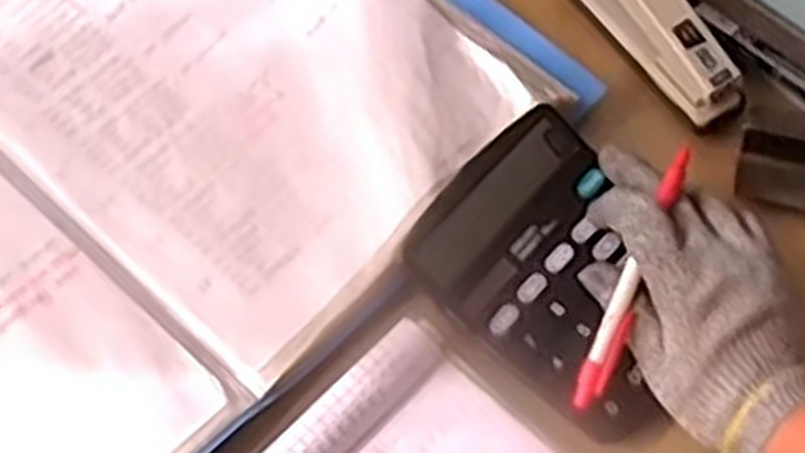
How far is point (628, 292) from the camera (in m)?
0.528
